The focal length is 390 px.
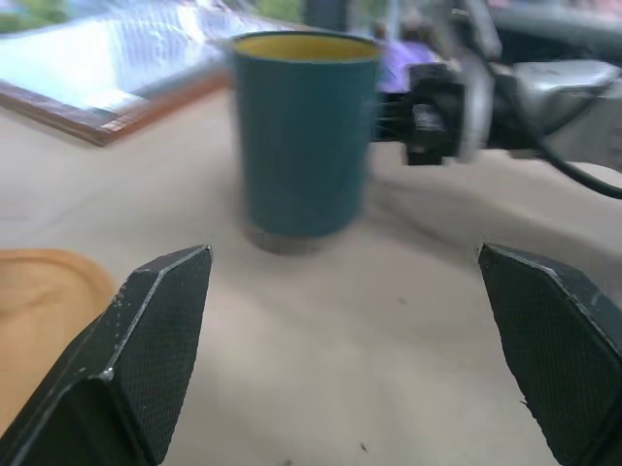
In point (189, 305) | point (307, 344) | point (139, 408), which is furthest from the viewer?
point (307, 344)

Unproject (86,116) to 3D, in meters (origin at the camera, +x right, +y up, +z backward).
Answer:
(-0.217, 0.115, -0.365)

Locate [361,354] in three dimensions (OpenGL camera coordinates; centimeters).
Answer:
(2.4, -5.9, -18.9)

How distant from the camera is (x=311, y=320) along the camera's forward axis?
0.667ft

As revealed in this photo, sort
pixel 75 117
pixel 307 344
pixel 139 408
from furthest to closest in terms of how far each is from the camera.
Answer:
pixel 75 117, pixel 307 344, pixel 139 408

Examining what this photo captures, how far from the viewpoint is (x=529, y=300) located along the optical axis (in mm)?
78

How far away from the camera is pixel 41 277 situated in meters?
0.201

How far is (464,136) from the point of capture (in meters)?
0.225

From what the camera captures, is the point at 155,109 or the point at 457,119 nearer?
the point at 457,119

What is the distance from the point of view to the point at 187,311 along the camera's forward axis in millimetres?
83

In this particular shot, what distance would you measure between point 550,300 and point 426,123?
0.176m

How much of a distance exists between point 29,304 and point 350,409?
164 millimetres

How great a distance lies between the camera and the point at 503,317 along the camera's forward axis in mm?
88

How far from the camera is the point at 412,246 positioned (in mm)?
251

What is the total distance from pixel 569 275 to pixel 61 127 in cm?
42.7

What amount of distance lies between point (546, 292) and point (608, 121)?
0.210 metres

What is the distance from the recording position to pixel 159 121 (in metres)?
0.396

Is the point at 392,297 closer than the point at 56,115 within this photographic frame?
Yes

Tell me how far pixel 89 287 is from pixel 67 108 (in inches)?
10.48

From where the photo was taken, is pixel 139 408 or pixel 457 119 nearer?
pixel 139 408

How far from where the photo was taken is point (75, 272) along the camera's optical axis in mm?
206

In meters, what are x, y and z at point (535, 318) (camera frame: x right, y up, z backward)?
(0.045, -0.017, -0.076)

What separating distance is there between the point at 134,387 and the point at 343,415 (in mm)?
125
